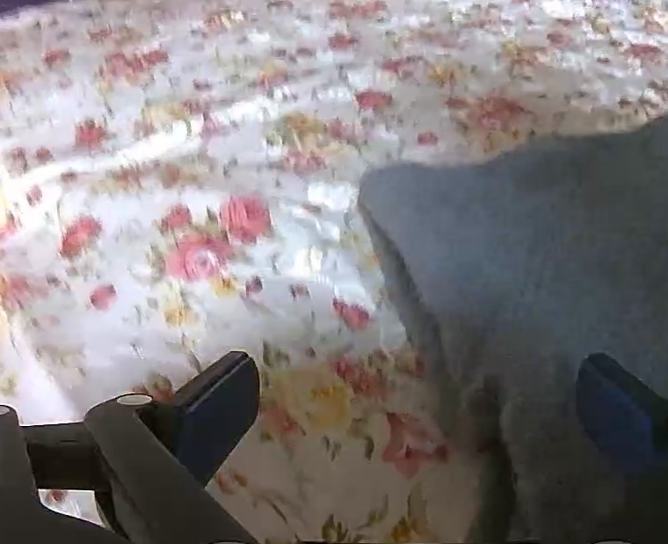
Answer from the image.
<question>Say the depth of the grey fleecy garment at column 648, row 262.</question>
<answer>19.9 cm or so.</answer>
<question>Say how much deeper the floral cover at column 94, row 192 sits than point column 541, row 281.</question>
<answer>Looks like 10.4 cm.</answer>
<question>Is point column 659, row 180 out past 50 cm from the camera? Write 1 for yes and 0 for no.</question>
<answer>0</answer>
<question>Which is the more faraway one, point column 433, row 357 or point column 277, row 65?</question>
<answer>I think point column 277, row 65.</answer>
<question>What depth does the camera see point column 594, row 80 at?</question>
<answer>Close to 41.4 cm.</answer>
<question>Which would the camera see as farther away: point column 146, row 65 or point column 215, row 225?</question>
<answer>Point column 146, row 65 is more distant.</answer>
<question>What's the spatial distance between the grey fleecy garment at column 648, row 262 and the floral cover at column 94, row 192?</question>
<answer>Close to 24.4 cm.</answer>
